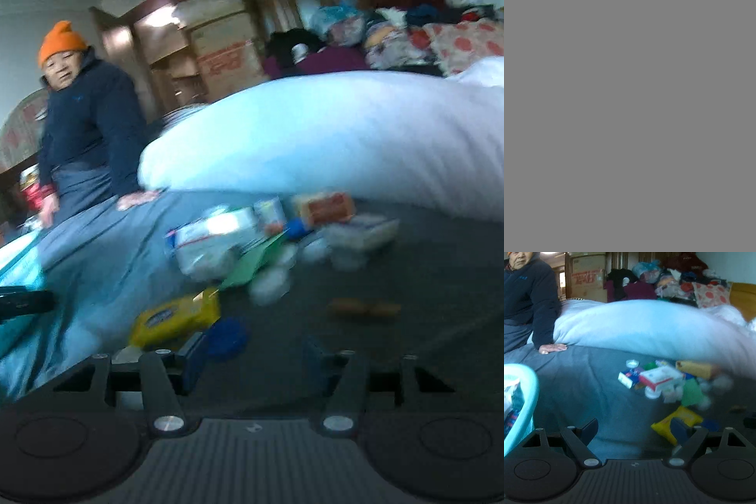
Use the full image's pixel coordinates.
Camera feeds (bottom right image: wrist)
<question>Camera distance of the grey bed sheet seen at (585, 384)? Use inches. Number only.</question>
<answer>14.7</answer>
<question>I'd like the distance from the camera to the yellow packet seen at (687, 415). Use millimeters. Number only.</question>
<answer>282</answer>
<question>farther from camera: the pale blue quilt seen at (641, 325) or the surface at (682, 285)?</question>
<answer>surface at (682, 285)</answer>
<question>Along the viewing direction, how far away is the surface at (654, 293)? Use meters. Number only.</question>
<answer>1.518</answer>
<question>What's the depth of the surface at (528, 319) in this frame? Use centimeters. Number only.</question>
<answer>61.5</answer>
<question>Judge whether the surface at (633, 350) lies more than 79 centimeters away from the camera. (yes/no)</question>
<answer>no</answer>
